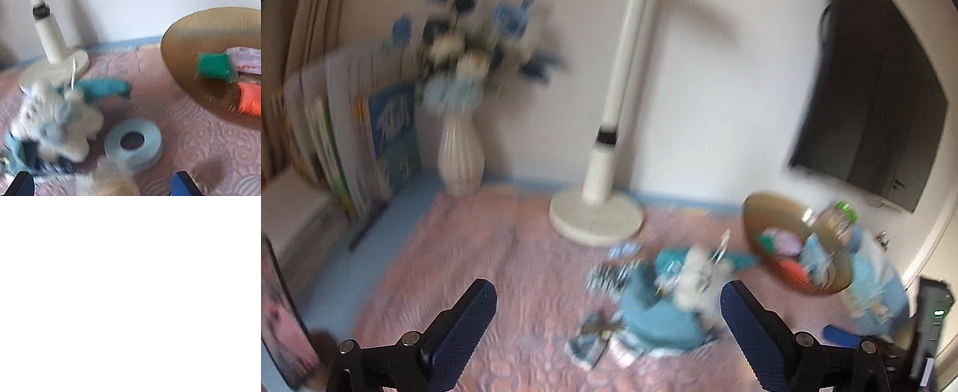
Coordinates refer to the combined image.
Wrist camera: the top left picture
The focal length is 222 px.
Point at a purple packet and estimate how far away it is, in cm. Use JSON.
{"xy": [252, 59], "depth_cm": 27.9}
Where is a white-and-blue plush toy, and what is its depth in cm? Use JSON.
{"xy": [59, 116], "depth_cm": 22.6}
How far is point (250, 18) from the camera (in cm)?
29.6
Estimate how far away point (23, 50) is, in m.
0.574
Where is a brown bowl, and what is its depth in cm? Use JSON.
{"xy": [183, 31], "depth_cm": 31.9}
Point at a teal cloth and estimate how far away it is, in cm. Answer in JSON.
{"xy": [105, 86], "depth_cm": 23.9}
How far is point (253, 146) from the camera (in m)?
0.212
